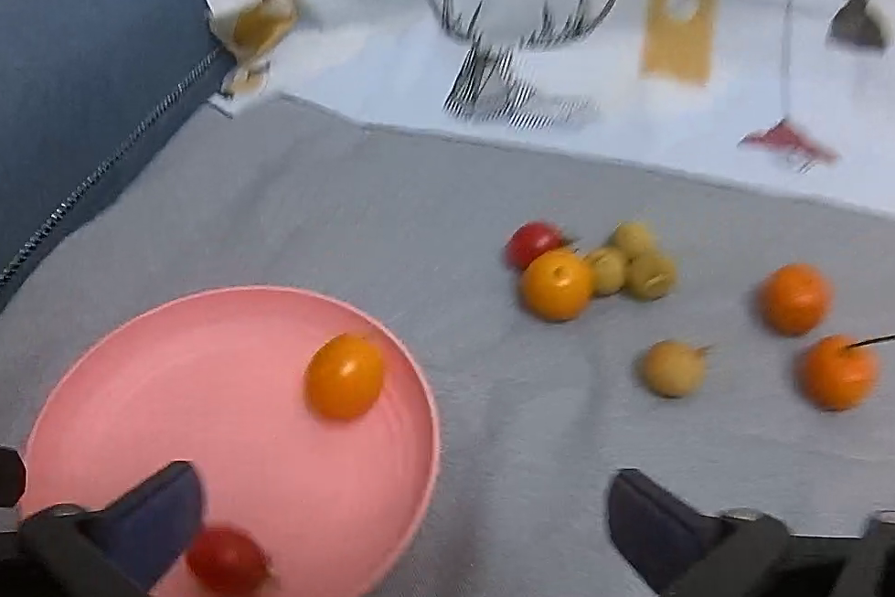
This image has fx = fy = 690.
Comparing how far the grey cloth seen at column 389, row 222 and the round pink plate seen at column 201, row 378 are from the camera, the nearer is the round pink plate.
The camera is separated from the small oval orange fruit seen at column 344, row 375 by 0.31 meters.
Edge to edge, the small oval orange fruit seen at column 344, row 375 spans 0.04 meters.
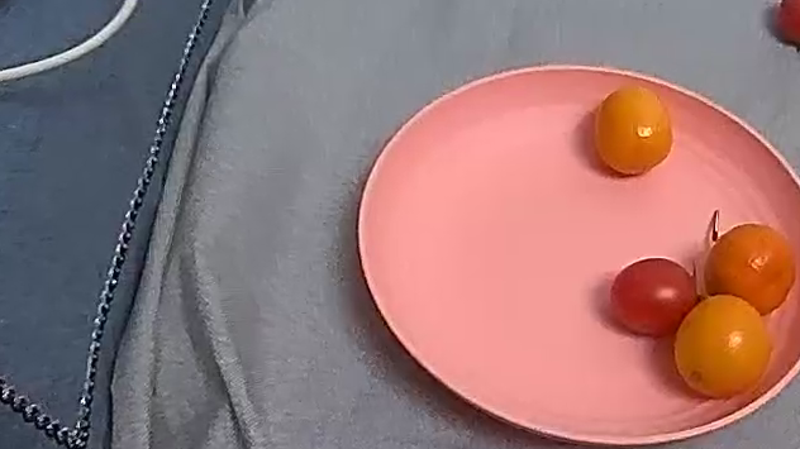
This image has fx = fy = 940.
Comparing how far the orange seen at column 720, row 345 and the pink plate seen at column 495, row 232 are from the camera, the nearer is the orange.
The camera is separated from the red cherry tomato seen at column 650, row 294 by 0.35 meters.
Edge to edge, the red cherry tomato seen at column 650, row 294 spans 0.03 meters.
